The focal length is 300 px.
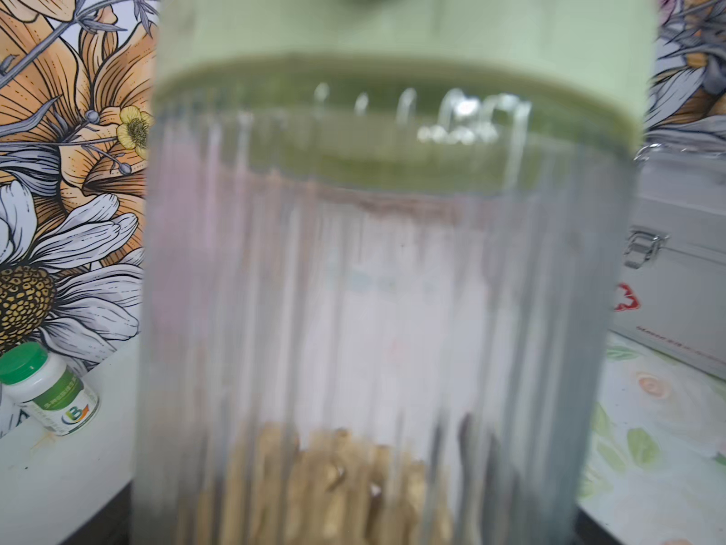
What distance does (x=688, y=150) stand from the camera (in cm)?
40.3

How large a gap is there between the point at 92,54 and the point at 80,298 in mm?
286

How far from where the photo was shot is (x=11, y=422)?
0.35 metres

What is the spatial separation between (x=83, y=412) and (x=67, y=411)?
0.02m

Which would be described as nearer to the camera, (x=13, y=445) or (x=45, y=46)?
(x=45, y=46)

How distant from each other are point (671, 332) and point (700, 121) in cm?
26.1

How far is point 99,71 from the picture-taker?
34.7 centimetres

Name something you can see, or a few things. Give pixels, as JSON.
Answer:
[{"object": "ribbed clear glass jar", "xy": [380, 306]}]

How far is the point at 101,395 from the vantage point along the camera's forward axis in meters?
0.38

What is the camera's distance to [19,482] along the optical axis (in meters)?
0.30

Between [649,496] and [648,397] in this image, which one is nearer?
[649,496]

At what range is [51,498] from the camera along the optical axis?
29.3 centimetres

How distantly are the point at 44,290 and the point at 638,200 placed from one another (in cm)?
68.7

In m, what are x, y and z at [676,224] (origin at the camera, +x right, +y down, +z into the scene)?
(0.305, -0.044, 0.318)

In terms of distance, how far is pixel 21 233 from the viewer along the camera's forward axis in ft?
1.05

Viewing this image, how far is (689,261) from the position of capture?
1.068 feet

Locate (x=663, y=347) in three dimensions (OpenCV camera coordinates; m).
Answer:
(0.342, 0.079, 0.376)

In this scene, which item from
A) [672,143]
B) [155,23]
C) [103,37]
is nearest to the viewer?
[103,37]
